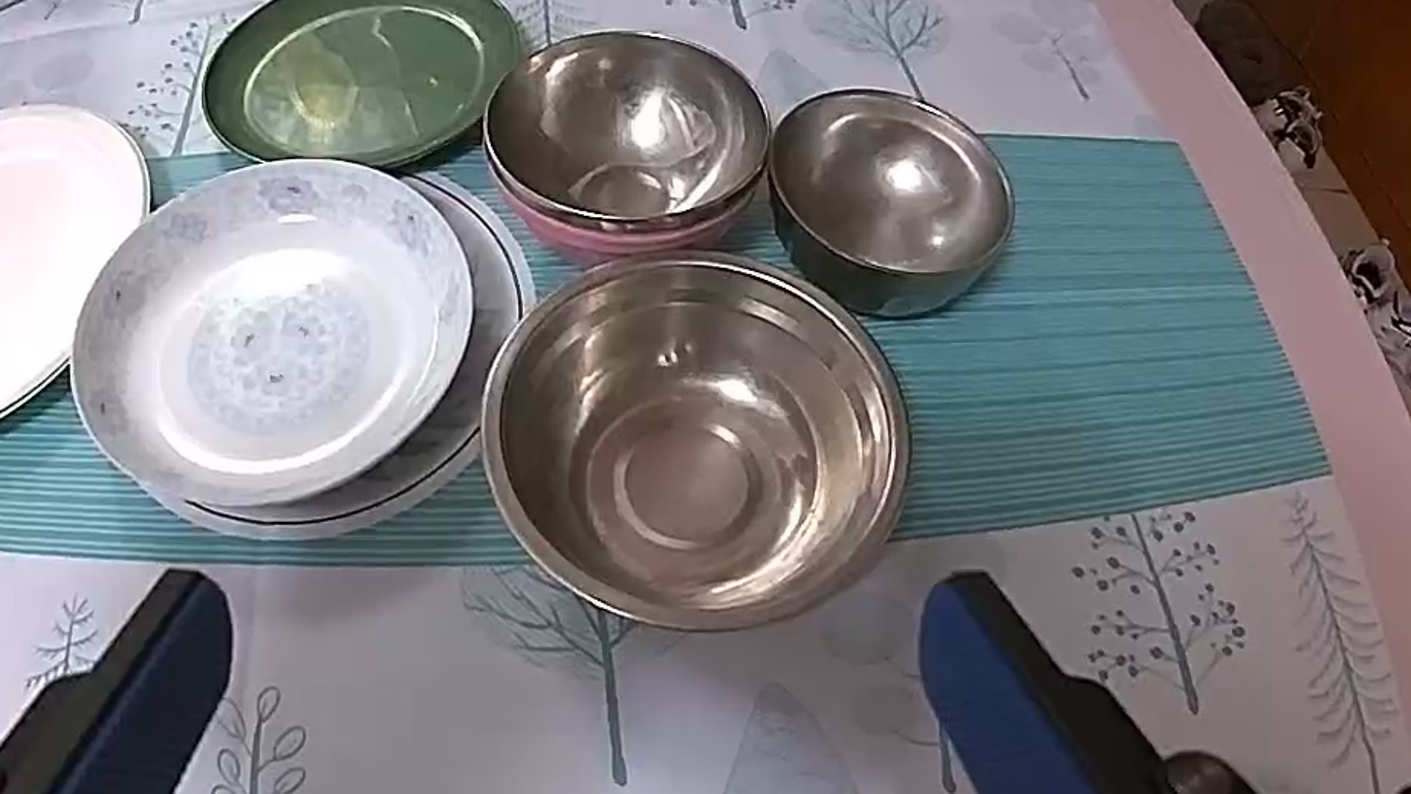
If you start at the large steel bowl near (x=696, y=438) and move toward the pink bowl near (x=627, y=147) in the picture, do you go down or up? up
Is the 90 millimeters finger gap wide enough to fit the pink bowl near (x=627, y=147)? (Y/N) N
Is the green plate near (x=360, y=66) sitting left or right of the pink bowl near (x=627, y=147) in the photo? left
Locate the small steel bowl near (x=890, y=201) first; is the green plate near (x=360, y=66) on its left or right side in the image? left
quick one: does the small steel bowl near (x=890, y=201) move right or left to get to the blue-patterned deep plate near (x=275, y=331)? left
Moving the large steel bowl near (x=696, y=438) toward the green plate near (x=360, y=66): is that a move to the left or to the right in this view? left
